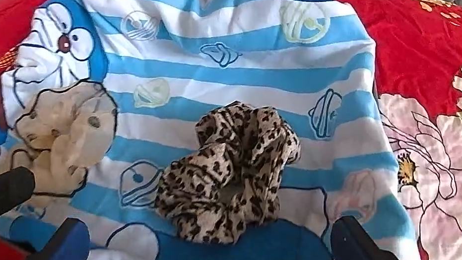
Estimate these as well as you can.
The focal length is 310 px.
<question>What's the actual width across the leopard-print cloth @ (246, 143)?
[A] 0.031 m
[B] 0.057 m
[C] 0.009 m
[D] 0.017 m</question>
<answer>B</answer>
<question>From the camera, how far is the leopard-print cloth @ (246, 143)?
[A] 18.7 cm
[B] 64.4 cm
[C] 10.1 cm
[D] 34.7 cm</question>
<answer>A</answer>
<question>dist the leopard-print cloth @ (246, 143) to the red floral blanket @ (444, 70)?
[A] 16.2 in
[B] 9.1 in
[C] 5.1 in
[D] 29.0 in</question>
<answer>B</answer>
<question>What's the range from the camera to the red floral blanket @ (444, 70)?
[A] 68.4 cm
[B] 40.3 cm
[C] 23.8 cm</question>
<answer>C</answer>
